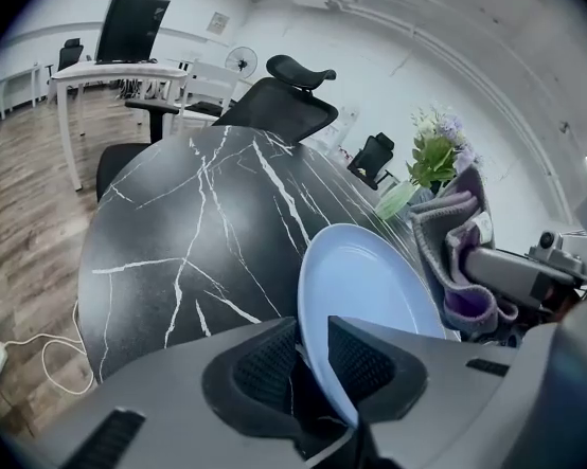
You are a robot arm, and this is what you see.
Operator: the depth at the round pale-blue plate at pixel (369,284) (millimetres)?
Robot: 199 millimetres
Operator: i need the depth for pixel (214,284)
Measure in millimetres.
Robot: 116 millimetres
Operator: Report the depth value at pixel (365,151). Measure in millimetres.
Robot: 2167 millimetres
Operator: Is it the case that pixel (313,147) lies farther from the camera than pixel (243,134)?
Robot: Yes
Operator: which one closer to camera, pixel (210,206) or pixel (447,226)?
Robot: Pixel (447,226)
